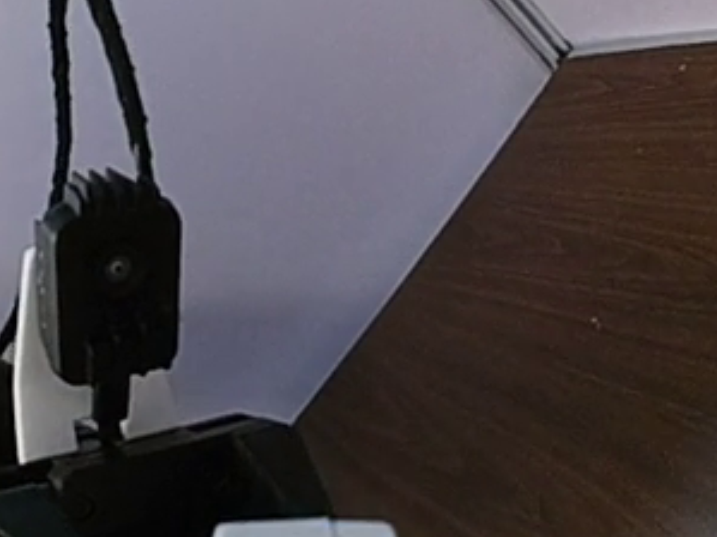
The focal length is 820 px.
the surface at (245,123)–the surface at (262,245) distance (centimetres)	12.4
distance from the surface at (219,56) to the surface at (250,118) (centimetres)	6.9
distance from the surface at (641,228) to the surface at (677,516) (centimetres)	24.5
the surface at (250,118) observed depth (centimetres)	79.3
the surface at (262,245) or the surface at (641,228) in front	surface at (641,228)
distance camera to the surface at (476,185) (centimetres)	83.0
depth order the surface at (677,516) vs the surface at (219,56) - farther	surface at (219,56)
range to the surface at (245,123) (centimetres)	79.2
